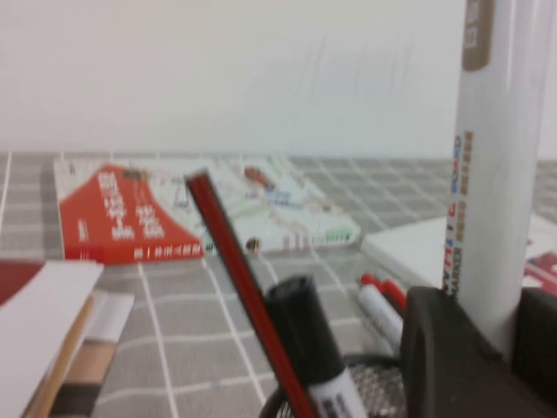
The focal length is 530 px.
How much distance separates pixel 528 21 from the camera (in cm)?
9.3

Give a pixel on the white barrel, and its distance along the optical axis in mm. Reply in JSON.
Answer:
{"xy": [492, 173], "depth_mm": 101}

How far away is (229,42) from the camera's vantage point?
57.5 centimetres

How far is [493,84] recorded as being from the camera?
9.7 centimetres

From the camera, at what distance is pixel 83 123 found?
56.4cm

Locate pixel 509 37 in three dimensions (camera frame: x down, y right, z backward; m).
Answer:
(-0.032, 0.042, -0.094)

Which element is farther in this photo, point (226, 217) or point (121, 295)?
point (121, 295)

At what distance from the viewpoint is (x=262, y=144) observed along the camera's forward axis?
25.38 inches

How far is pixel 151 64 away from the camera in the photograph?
55.9 cm

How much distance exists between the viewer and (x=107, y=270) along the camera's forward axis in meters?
0.38

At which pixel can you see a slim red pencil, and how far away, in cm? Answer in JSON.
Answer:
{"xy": [243, 287], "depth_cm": 14.8}

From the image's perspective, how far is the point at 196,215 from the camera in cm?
44.0

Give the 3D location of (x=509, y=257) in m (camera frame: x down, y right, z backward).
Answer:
(0.008, 0.046, -0.104)

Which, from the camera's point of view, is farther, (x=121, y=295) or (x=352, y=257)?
(x=352, y=257)

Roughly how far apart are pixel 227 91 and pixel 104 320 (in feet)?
1.15

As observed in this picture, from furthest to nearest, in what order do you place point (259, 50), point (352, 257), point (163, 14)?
1. point (259, 50)
2. point (163, 14)
3. point (352, 257)

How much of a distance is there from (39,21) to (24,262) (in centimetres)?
28.1

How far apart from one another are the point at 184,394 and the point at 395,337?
0.442ft

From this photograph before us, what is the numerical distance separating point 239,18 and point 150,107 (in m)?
0.14
